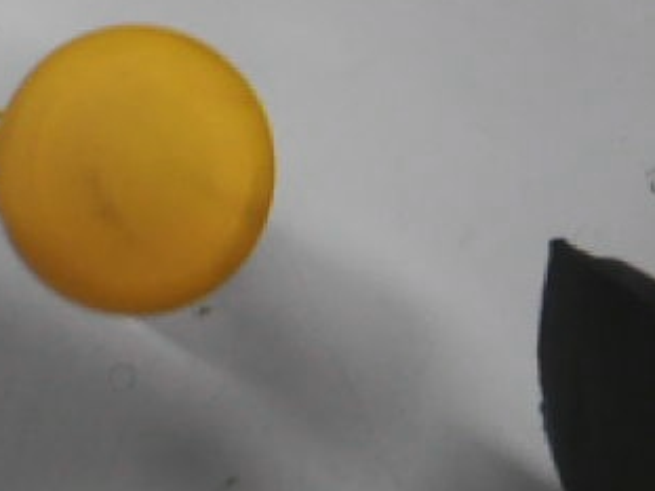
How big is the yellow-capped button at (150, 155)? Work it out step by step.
Actual size ≈ 3.9 cm
Edge pixels: (31, 267), (238, 73)
Apparent size = sqrt((238 - 31)^2 + (267 - 73)^2) = 284 px
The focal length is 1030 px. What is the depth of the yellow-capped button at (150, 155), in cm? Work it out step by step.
Depth = focal length * actual size / apparent size = 1030 * 3.9 / 284 = 14.1 cm
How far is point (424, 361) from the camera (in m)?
0.22
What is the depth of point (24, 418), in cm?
20.2
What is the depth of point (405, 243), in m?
0.22
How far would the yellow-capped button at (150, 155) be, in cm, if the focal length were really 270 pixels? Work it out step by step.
Depth = focal length * actual size / apparent size = 270 * 3.9 / 284 = 3.7 cm
